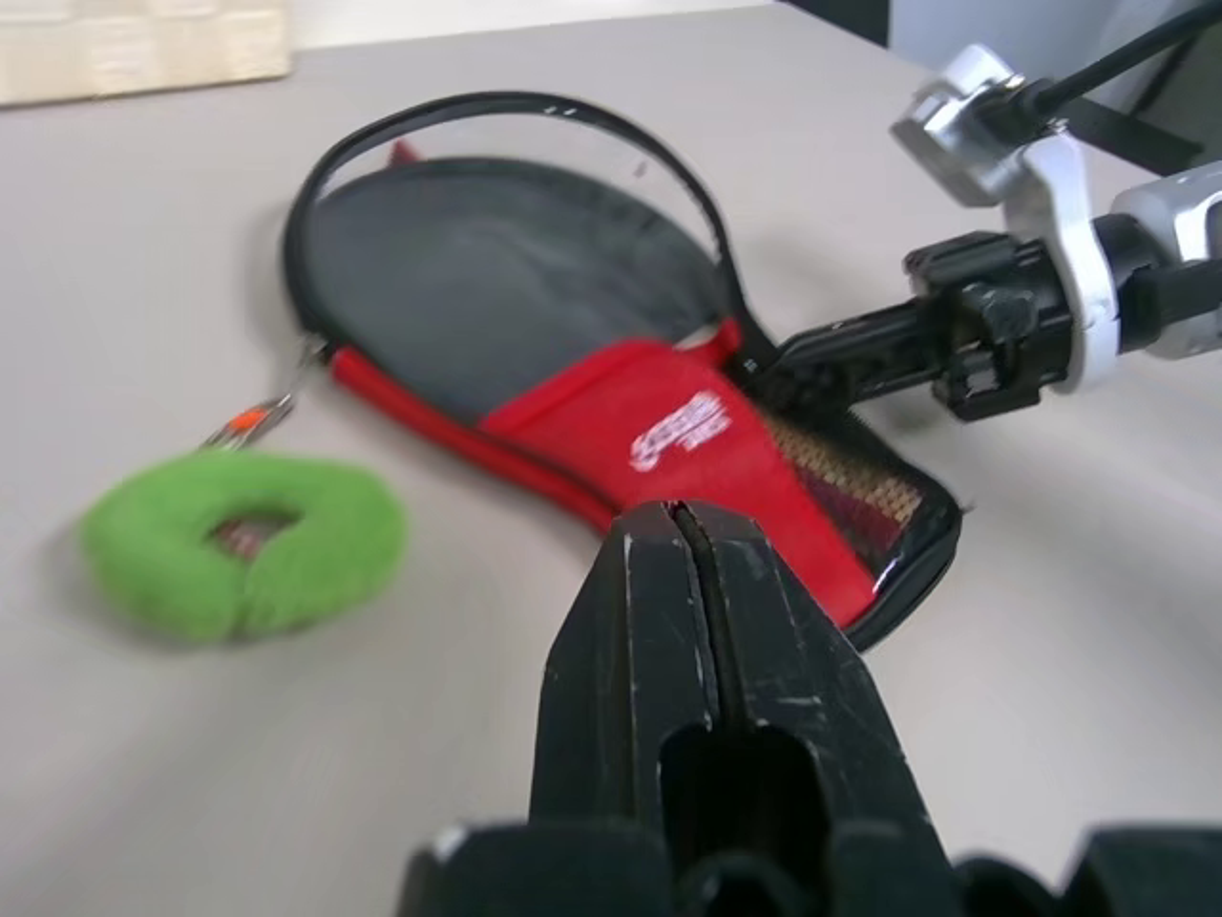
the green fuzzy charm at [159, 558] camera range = 7.0in
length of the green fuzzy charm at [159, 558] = 2.9in
